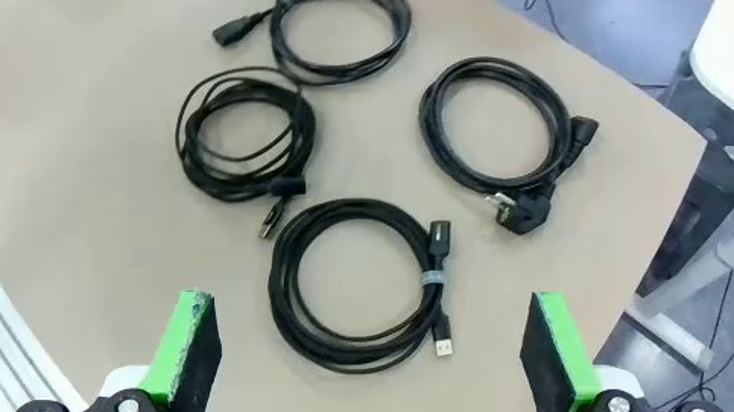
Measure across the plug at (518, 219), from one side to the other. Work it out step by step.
True size ≈ 3.5 cm
Edge pixels: (518, 195), (518, 234)
Size in the image = 234 - 195 = 39 px
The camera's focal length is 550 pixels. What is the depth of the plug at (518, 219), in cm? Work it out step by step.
Depth = focal length × true size / size in the image = 550 × 3.5 / 39 = 49.4 cm
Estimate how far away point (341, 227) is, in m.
0.49
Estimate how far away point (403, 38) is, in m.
0.56
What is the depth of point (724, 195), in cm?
100.6
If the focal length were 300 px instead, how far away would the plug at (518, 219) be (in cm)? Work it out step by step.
Depth = focal length × true size / size in the image = 300 × 3.5 / 39 = 26.9 cm
